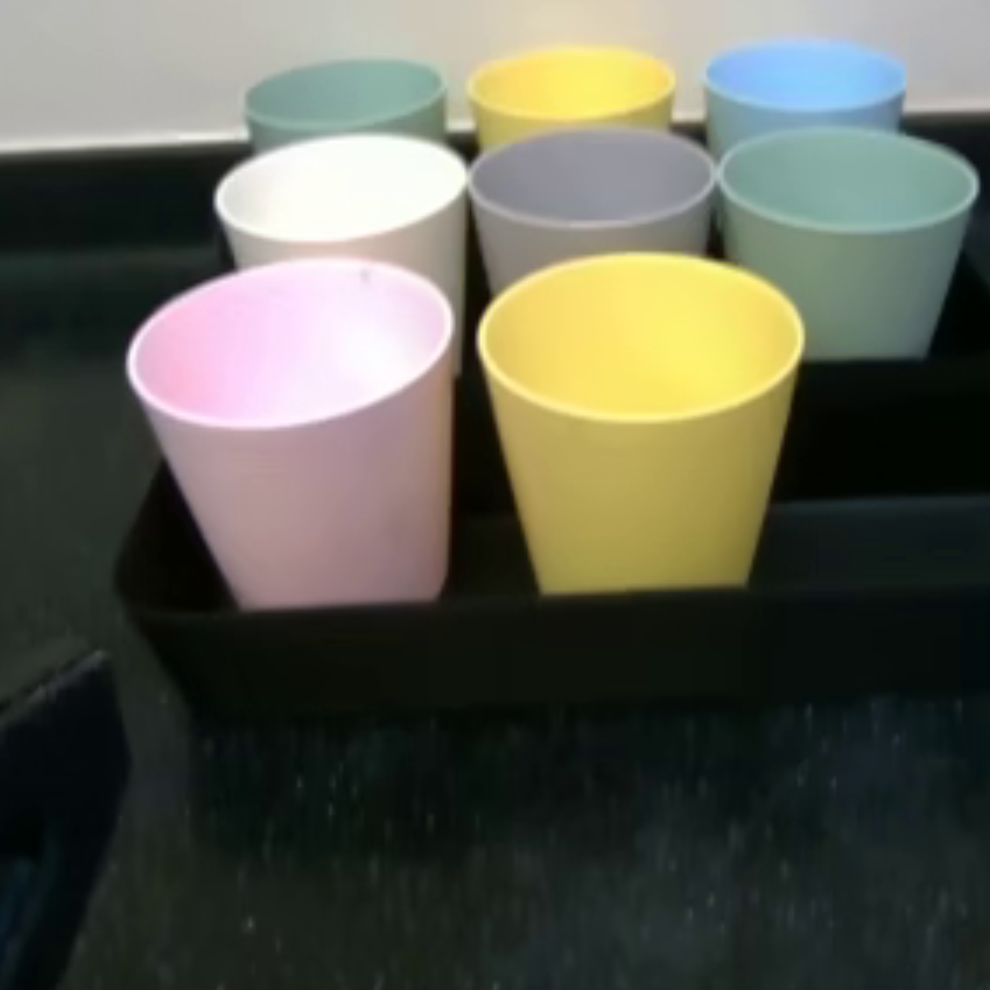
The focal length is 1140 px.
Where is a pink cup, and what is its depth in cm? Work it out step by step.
Pixel: (288, 362)
Endpoints: (290, 260), (290, 606)
Size in pixels = 606 - 260 = 346 px
Actual size ≈ 8.8 cm
Depth = focal length × actual size / size in pixels = 1140 × 8.8 / 346 = 29.0 cm
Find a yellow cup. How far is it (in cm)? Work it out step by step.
Pixel: (638, 344)
Endpoints: (637, 256), (653, 585)
Size in pixels = √((653 - 637)² + (585 - 256)²) = 329 px
Actual size ≈ 8.5 cm
Depth = focal length × actual size / size in pixels = 1140 × 8.5 / 329 = 29.5 cm
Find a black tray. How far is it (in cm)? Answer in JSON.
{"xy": [981, 543], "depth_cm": 33.6}
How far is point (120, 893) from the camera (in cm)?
24.8
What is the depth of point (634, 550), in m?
0.265
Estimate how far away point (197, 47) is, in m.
0.495
